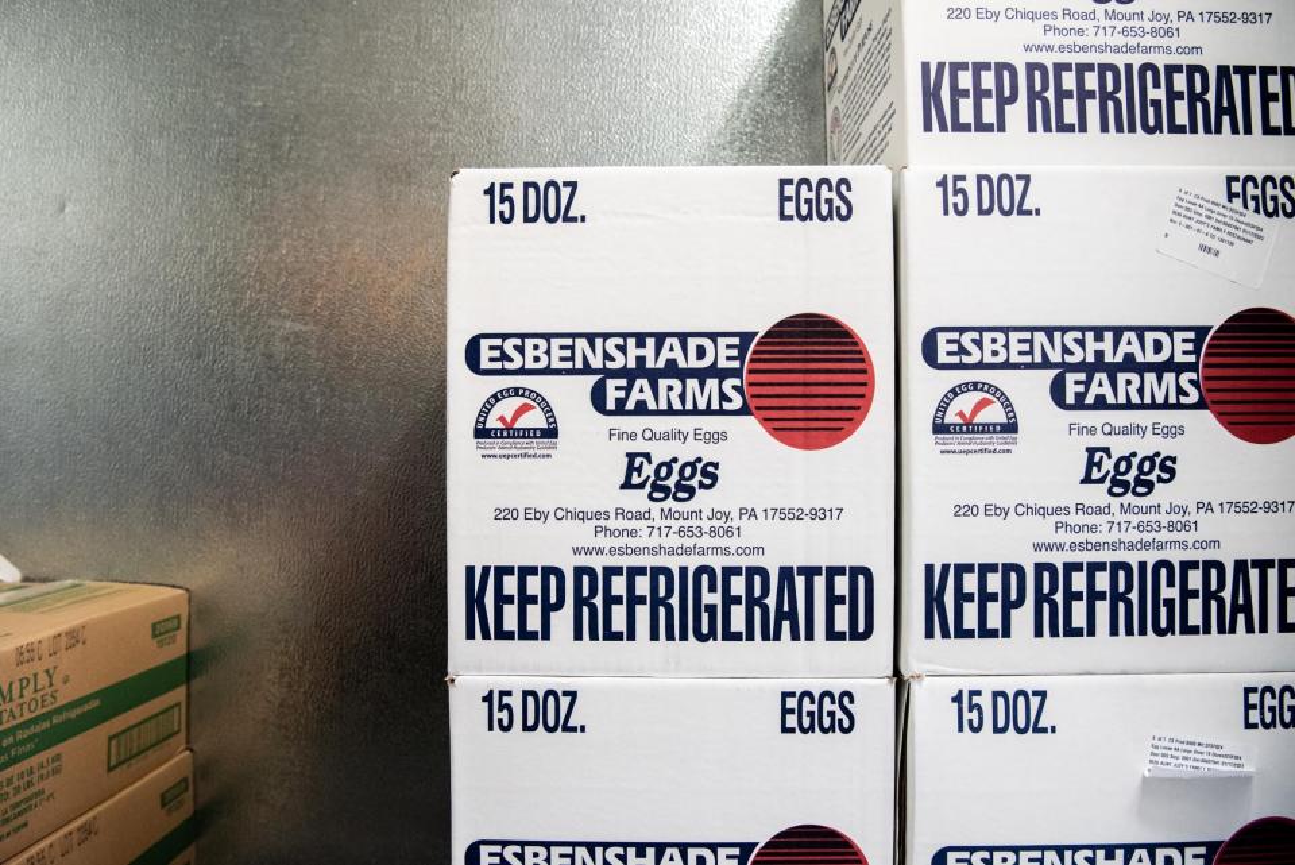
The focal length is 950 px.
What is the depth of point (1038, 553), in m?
0.644
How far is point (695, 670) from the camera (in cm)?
65.3
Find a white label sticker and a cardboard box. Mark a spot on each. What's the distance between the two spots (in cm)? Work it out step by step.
White label sticker: pixel (1218, 238), depth ≈ 64.5 cm
Cardboard box: pixel (669, 423), depth ≈ 64.6 cm
Offset across the image ≈ 39.4 cm
Depth offset = 64.6 - 64.5 = 0.1 cm
Total distance = √(offset across the image² + depth offset²) = √(39.4² + 0.1²) = 39.4 cm
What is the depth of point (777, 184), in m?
0.647
